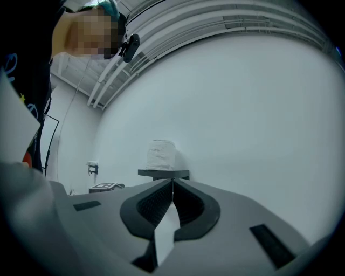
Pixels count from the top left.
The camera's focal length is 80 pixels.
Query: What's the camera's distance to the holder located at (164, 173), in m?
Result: It's roughly 0.215 metres from the lens.
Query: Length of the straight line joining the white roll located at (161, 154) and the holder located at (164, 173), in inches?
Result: ~2.3 inches
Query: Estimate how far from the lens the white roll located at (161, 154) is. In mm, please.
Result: Roughly 249 millimetres from the viewpoint.
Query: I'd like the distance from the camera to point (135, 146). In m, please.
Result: Point (135, 146) sits about 0.478 metres away.
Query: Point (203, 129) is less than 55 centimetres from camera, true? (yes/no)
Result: yes
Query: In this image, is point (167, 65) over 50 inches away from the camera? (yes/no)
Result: no
